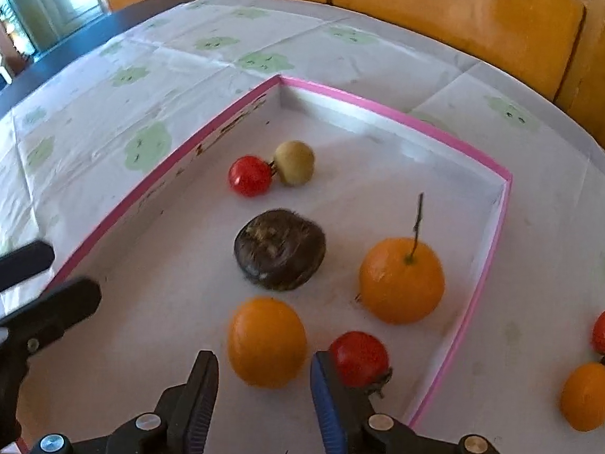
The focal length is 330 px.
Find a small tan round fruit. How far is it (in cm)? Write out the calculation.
Position in the image: (292, 157)
Endpoints: (273, 163), (314, 163)
Apparent span = 314 - 273 = 41 px
Physical span: about 2.4 cm
Depth = focal length * physical span / apparent span = 330 * 2.4 / 41 = 19.3 cm
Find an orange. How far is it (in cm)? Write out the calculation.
Position in the image: (266, 332)
Endpoints: (267, 297), (267, 387)
Apparent span = 387 - 297 = 90 px
Physical span: about 3.8 cm
Depth = focal length * physical span / apparent span = 330 * 3.8 / 90 = 13.9 cm
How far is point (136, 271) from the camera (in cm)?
18.8
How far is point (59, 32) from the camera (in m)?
2.58
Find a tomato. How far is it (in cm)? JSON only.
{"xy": [251, 176], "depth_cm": 18.4}
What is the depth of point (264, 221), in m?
0.16
